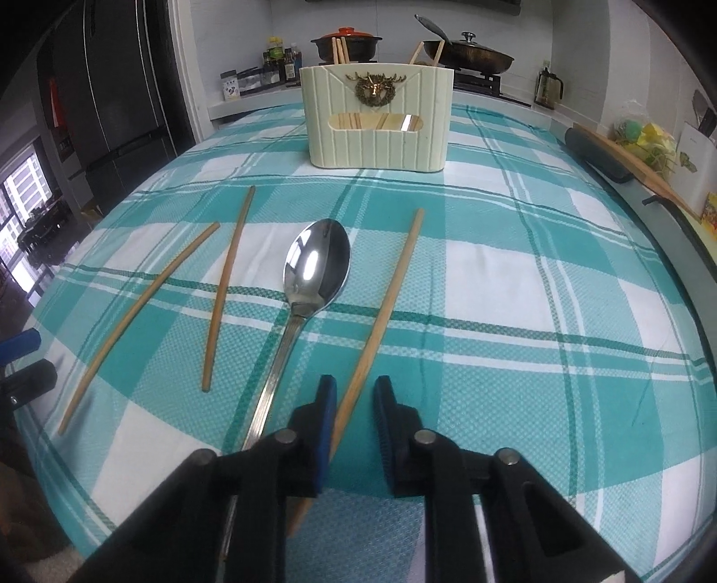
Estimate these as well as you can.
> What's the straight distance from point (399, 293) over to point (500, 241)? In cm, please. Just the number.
10.4
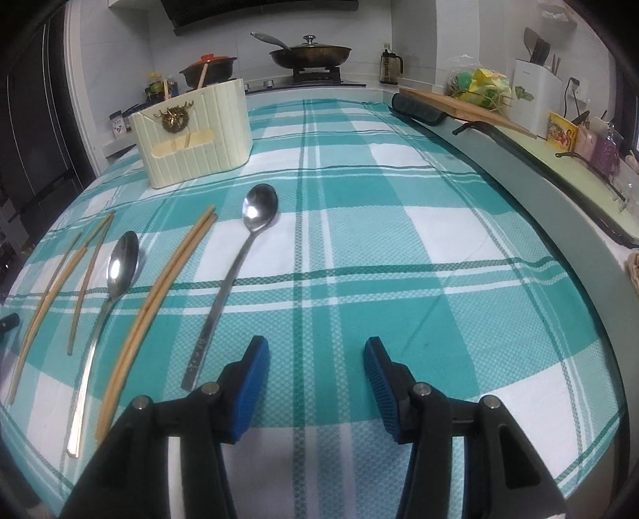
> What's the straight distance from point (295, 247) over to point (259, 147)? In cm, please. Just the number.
26.2
